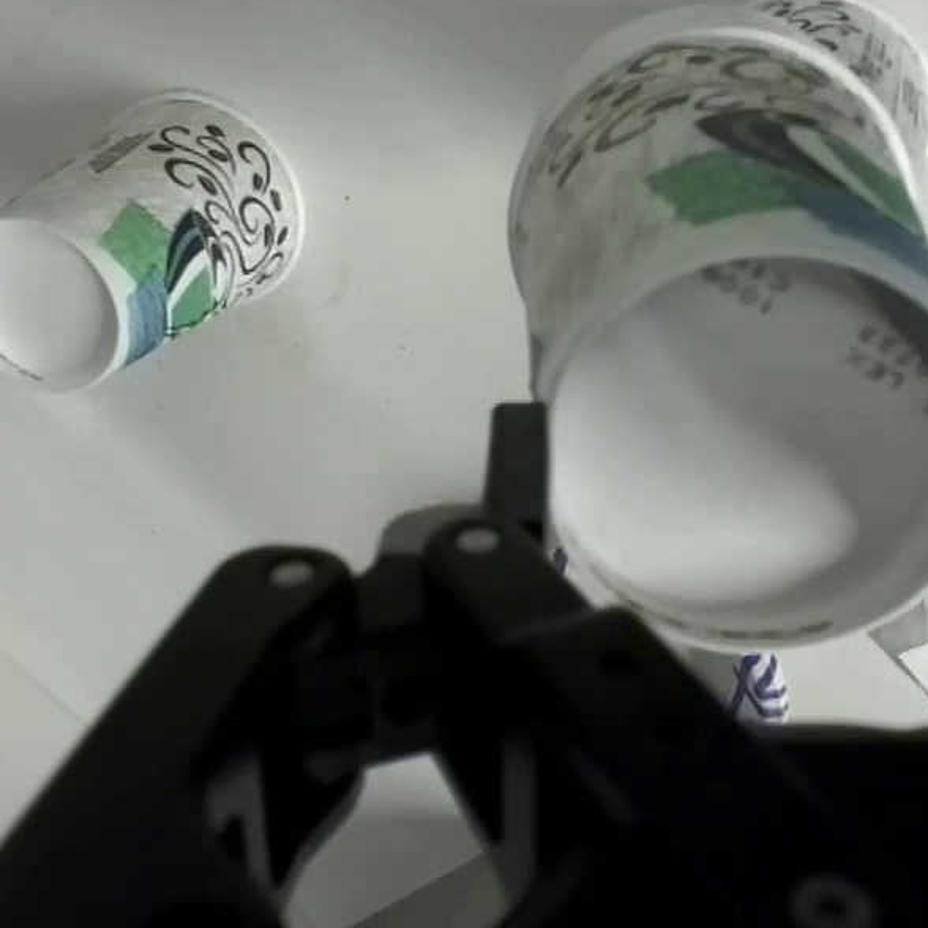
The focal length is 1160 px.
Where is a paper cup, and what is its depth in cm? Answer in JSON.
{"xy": [147, 239], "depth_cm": 37.2}
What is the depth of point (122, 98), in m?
0.452
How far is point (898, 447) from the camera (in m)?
0.166
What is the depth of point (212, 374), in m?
0.498
